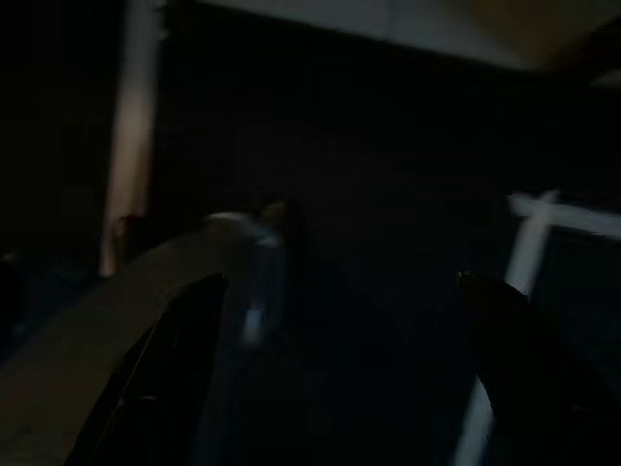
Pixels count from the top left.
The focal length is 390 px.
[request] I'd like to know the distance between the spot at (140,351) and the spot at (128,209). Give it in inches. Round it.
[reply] 24 inches
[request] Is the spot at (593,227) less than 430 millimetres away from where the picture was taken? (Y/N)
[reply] N
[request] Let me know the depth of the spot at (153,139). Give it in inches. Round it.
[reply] 24 inches
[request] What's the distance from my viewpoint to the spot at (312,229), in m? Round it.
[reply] 0.62 metres
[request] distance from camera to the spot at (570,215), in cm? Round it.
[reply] 62 centimetres
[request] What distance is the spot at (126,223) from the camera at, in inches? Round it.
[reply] 24 inches
